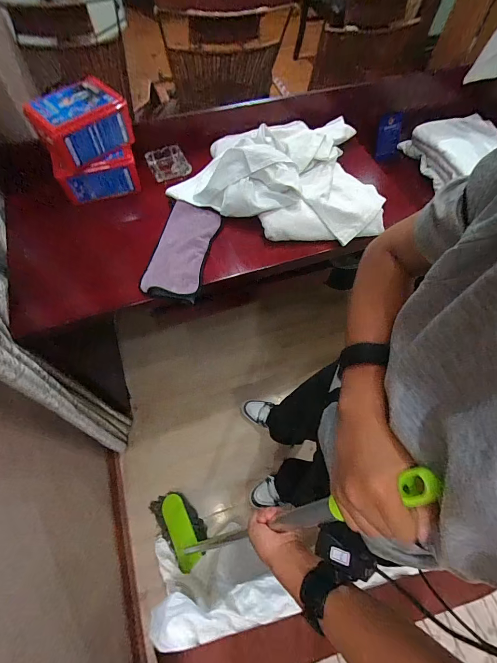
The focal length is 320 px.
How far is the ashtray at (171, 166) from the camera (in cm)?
96.7
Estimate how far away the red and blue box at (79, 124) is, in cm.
81.1
